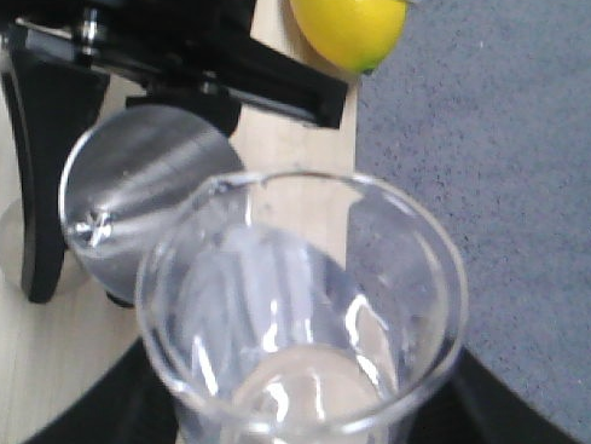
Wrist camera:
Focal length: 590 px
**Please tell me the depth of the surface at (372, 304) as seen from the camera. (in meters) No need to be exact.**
0.12 m

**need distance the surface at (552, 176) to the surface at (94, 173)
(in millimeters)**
454 mm

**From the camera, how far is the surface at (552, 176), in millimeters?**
507 mm

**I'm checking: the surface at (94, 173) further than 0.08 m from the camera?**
yes

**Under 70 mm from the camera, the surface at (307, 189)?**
no

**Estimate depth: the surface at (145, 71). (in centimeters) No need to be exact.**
17 cm

